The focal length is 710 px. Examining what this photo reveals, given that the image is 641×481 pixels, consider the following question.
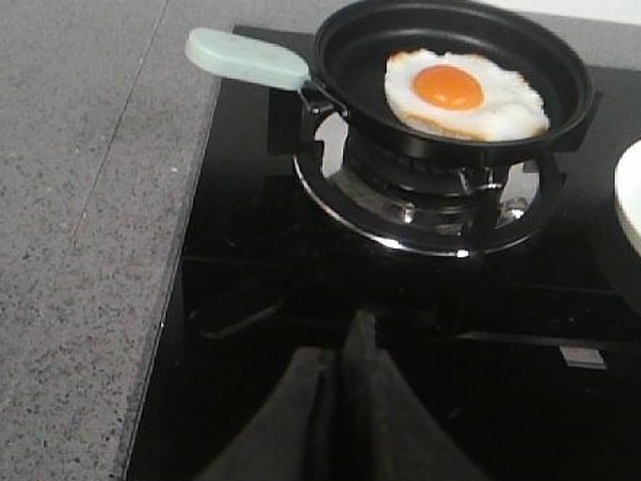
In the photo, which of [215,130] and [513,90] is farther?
[215,130]

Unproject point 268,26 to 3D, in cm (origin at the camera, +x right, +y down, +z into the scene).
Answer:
(-4.4, -18.0, 60.2)

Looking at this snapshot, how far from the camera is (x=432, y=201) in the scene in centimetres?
42.8

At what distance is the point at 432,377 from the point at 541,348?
0.216 ft

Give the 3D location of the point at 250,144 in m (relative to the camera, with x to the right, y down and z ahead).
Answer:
(-0.046, -0.064, 0.478)

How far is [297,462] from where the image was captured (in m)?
0.082

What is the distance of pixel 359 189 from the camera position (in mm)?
442

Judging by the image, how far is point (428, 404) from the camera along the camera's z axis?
1.128 feet

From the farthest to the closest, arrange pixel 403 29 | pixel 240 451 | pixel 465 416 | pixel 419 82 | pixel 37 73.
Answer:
pixel 37 73, pixel 403 29, pixel 419 82, pixel 465 416, pixel 240 451

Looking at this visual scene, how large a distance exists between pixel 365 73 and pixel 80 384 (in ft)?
0.806

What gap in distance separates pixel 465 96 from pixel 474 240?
0.084m

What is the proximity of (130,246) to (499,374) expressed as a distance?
0.213 metres

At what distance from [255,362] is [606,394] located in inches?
7.04

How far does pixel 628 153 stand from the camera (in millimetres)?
475

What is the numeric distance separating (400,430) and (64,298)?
12.57 inches

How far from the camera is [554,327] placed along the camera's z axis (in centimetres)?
38.8

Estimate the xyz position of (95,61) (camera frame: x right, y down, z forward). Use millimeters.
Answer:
(-167, -133, 539)

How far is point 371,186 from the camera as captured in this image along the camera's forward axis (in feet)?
1.452

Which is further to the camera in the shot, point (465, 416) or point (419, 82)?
point (419, 82)

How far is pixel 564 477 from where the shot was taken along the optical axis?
0.324m

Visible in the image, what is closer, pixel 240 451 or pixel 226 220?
pixel 240 451

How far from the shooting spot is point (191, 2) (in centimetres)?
62.1

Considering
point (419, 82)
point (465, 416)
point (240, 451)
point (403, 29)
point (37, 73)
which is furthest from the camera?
point (37, 73)
